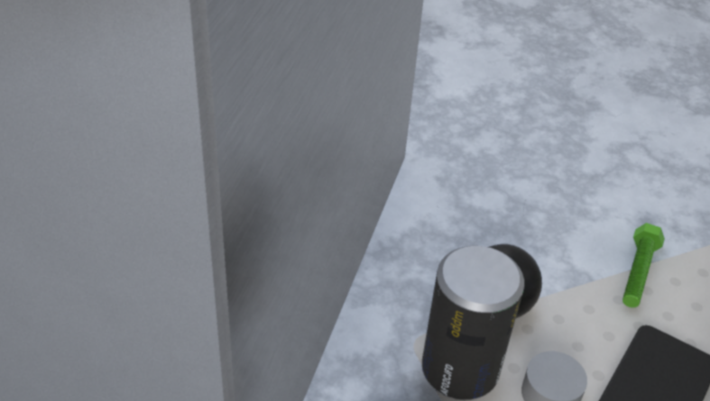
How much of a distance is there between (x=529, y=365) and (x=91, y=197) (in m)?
0.43

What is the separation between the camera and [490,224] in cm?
89.7

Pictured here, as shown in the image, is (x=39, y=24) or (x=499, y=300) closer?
(x=39, y=24)

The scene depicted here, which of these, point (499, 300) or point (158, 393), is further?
point (499, 300)

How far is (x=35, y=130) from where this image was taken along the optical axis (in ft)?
1.36

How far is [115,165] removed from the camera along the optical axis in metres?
0.41

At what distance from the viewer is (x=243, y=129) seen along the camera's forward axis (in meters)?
0.42

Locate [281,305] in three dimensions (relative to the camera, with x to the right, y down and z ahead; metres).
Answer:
(-0.047, 0.067, 0.584)

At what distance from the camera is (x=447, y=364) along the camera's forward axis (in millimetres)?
719

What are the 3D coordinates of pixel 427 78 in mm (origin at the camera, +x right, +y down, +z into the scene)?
(84, -142, 1064)

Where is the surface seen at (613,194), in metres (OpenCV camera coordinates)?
(0.265, -0.006, 0.938)

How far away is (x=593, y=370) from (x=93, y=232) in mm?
482

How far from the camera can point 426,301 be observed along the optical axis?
0.82 m

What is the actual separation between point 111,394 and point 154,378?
0.149 feet

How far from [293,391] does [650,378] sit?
0.30m

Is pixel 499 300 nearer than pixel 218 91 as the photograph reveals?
No

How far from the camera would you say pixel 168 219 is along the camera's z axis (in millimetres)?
428

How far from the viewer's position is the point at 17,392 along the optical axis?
591 millimetres

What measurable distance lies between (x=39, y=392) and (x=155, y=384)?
9.9cm

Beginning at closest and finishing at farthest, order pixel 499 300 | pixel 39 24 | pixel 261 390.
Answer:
pixel 39 24 → pixel 261 390 → pixel 499 300

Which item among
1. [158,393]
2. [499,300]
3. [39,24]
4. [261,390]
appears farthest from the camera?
[499,300]

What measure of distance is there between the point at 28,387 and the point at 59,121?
0.811ft

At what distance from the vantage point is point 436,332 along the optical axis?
71.0 cm
